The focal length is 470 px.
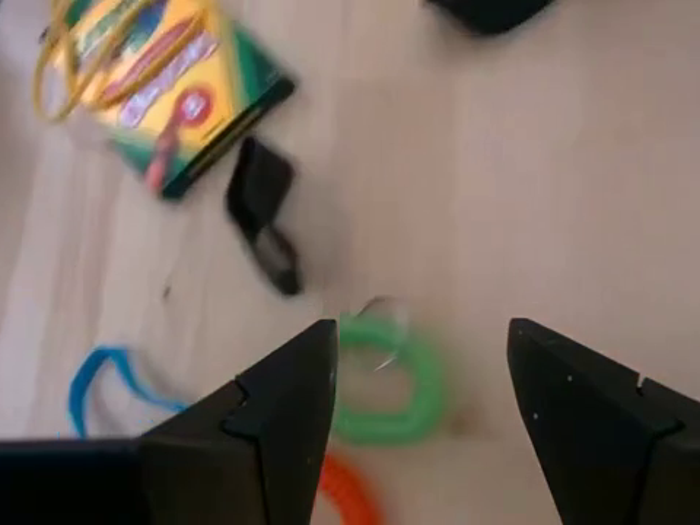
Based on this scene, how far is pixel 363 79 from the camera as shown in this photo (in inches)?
7.33

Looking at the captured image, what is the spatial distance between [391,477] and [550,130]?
0.427 ft

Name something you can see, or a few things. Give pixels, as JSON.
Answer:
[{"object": "orange-red ring", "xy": [350, 493]}, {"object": "blue ring", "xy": [104, 394]}, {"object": "green clip ring", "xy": [390, 382]}]

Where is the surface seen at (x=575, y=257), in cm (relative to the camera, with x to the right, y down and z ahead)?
(7.5, -0.2, 15.1)

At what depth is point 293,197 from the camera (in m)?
0.184

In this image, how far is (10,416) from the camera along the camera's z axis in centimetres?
19.8

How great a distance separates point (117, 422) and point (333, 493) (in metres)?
0.088

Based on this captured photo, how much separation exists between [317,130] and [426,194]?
0.052 meters

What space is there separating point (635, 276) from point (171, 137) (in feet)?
0.580

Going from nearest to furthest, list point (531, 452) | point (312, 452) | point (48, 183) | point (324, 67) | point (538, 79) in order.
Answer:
point (312, 452), point (531, 452), point (538, 79), point (324, 67), point (48, 183)

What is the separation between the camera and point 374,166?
0.177m

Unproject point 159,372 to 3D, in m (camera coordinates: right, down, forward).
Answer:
(-0.071, 0.042, 0.184)

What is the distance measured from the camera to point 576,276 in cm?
15.0

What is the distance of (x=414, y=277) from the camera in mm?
165

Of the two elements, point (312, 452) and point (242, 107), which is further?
point (242, 107)

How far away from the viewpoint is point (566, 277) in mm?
151

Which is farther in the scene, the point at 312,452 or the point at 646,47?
the point at 646,47

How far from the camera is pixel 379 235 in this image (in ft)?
0.561
